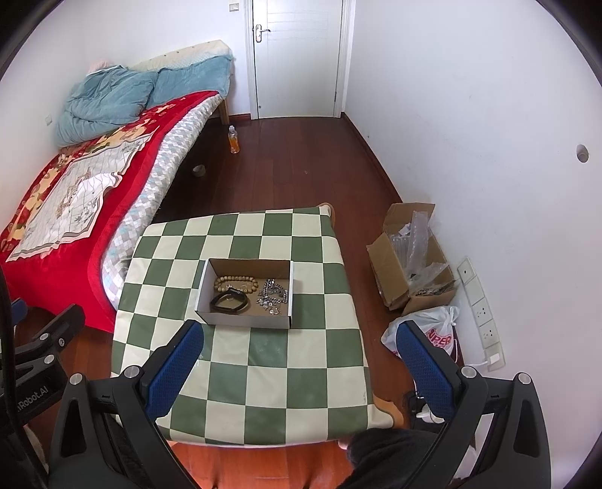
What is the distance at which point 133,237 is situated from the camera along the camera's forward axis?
1.986 ft

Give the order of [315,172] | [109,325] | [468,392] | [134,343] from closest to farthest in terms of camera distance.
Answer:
[468,392] < [134,343] < [109,325] < [315,172]

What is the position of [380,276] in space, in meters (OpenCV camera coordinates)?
(0.341, 0.085, 0.935)

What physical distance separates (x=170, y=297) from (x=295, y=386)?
34.6 centimetres

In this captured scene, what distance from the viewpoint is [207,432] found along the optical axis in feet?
1.053

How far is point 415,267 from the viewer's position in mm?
964

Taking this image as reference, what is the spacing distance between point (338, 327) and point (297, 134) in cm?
190.3

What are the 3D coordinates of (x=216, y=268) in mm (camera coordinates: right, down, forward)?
(-182, 28, 494)

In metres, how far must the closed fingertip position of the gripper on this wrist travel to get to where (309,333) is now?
0.348

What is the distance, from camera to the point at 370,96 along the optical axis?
4.674 ft

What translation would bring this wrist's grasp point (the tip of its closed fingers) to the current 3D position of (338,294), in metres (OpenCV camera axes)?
(0.087, 0.049, 0.377)

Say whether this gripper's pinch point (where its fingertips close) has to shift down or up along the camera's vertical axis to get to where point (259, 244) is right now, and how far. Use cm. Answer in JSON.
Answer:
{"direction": "up", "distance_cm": 6.6}

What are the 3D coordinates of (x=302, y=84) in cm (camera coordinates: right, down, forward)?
(3.5, -169.3, 183.2)

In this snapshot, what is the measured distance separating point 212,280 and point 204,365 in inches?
7.36

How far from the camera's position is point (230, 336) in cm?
44.4

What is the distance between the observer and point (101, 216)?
1.869 feet

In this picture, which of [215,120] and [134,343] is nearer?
[134,343]

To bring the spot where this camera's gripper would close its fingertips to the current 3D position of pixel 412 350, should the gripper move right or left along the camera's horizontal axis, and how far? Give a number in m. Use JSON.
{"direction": "right", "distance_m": 0.050}

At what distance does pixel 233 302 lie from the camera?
0.488 meters

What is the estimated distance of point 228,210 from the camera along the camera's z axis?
1.290 m

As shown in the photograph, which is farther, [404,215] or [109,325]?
[404,215]

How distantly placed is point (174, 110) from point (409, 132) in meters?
1.482

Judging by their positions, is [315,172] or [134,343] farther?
[315,172]

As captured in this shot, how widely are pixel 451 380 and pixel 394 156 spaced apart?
1479 mm

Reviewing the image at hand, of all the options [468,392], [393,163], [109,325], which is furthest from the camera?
[393,163]

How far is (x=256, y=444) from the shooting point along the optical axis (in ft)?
1.046

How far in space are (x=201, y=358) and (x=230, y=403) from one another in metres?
0.109
